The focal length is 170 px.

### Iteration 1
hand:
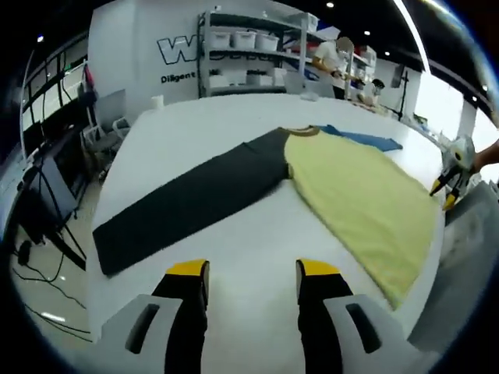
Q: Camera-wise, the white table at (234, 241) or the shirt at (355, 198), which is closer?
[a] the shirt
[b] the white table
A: b
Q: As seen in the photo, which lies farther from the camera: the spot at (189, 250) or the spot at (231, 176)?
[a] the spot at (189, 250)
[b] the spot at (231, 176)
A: b
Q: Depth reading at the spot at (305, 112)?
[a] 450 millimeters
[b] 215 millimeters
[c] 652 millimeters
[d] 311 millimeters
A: c
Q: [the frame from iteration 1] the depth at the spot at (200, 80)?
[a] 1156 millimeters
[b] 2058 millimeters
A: b

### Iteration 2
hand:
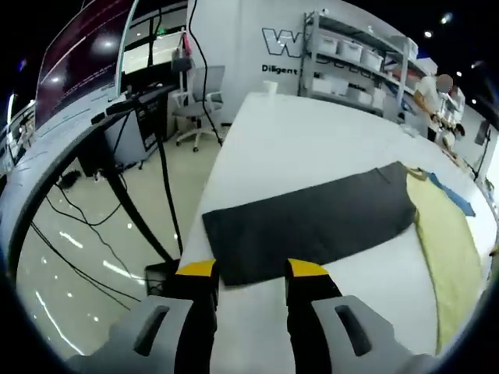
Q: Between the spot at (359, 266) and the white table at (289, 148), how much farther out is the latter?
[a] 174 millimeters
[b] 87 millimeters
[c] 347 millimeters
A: a
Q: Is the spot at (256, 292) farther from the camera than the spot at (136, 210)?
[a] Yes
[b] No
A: b
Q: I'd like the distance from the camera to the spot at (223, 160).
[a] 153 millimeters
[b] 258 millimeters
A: b
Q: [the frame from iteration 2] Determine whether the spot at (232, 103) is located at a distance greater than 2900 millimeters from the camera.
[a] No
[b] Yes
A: a
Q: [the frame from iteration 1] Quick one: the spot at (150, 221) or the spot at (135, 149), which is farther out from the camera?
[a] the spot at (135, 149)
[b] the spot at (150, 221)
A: a
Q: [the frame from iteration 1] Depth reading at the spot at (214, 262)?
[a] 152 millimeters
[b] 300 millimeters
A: a
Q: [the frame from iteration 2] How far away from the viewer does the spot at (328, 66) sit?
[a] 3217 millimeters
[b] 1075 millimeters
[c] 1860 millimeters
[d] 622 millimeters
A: c
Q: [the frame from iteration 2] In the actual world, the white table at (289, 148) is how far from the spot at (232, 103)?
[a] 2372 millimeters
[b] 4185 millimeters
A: a
